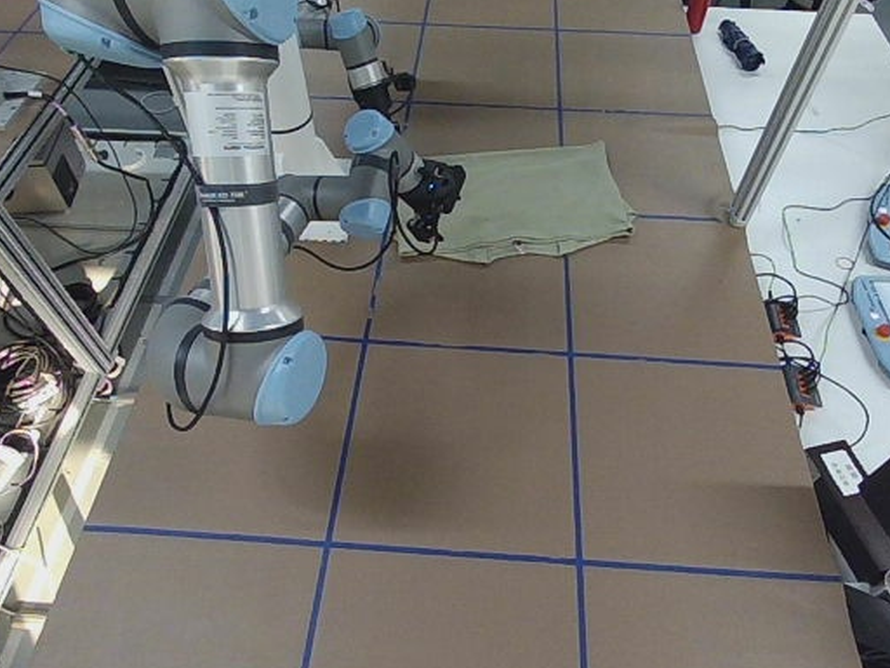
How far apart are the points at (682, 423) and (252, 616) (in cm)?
78.4
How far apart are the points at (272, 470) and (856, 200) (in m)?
1.570
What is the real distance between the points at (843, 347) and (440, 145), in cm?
103.5
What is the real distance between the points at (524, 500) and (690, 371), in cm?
42.5
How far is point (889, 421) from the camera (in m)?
1.269
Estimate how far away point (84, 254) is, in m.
2.367
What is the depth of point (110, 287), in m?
2.272
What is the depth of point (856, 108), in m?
1.879
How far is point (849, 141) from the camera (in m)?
1.789
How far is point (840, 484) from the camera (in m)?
1.117
